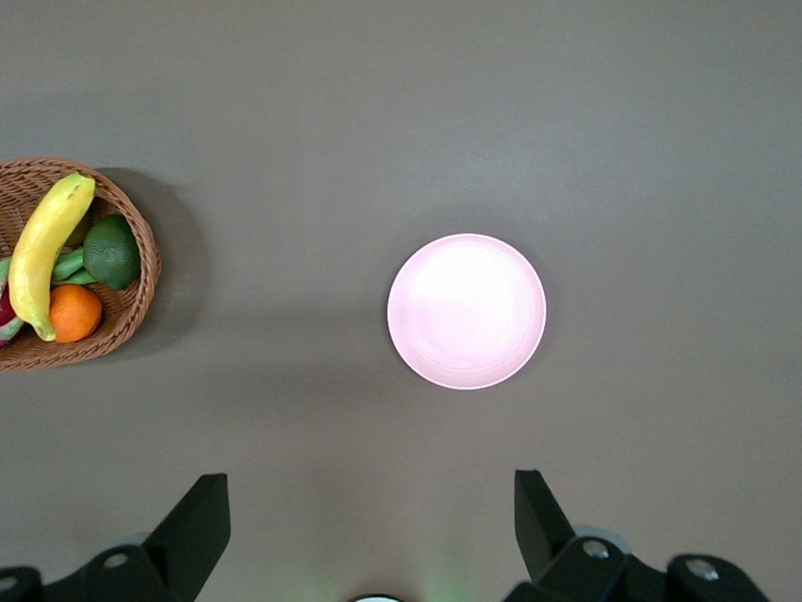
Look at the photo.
the basket at pixel (26, 178) camera range (centimeters): 57
the pink plate at pixel (466, 306) width across (centimeters): 20
depth at the banana at pixel (65, 203) (centimeters): 53
the pink plate at pixel (466, 306) range from camera (centimeters): 62
